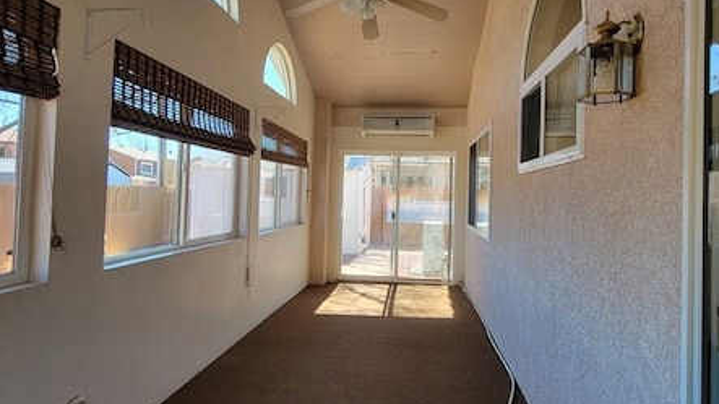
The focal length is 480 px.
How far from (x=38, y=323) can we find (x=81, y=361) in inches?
15.0

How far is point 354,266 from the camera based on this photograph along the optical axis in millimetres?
7578

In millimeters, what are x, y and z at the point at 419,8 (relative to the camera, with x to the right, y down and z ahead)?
(426, -1359, 3272)

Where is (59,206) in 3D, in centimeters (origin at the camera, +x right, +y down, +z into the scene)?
(-132, 2, 215)

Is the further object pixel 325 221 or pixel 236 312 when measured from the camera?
pixel 325 221

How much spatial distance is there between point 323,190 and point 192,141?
3.95m

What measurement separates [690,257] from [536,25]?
2320 mm

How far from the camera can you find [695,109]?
3.97 ft

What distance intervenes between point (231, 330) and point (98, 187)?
6.92 feet

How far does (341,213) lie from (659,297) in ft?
20.0

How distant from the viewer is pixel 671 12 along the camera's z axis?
52.8 inches

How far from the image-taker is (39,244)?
210 cm

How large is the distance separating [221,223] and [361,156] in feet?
11.8

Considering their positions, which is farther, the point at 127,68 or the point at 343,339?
the point at 343,339

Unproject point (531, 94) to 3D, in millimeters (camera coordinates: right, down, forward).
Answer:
(1191, -741, 3208)

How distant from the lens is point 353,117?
7.36m

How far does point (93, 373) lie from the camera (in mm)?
2434

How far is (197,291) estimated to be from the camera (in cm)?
352

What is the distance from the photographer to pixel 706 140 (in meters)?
1.18

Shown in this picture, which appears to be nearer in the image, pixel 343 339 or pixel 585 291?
pixel 585 291

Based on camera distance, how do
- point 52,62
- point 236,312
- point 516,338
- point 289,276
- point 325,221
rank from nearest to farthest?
1. point 52,62
2. point 516,338
3. point 236,312
4. point 289,276
5. point 325,221

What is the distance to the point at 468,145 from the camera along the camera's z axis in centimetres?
698

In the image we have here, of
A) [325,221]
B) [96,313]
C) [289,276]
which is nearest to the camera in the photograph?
[96,313]
